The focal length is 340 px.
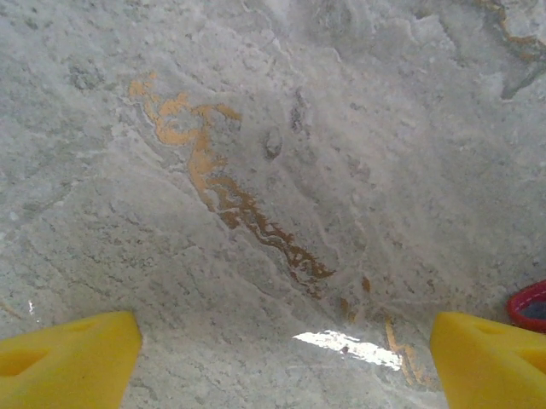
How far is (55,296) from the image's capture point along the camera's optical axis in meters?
0.090

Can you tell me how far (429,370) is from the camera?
0.338ft

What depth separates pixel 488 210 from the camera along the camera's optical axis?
0.307ft

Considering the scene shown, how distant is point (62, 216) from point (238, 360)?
0.205ft

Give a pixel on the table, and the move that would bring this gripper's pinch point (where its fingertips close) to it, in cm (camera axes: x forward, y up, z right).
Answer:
(255, 128), offset (-0.8, 5.4, -0.7)

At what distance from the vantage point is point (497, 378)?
6.6 cm

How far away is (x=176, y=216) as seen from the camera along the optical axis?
88 millimetres

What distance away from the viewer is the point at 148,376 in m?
0.097

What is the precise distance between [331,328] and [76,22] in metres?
0.103

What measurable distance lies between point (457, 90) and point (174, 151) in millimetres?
75

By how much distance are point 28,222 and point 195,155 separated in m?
0.047

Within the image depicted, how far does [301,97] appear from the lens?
0.275 feet

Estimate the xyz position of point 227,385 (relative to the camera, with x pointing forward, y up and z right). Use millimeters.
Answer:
(99, -54, -15)

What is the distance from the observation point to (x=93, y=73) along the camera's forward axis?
8.0 cm

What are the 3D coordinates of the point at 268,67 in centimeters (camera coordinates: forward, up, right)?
(8.2, 3.4, -0.2)
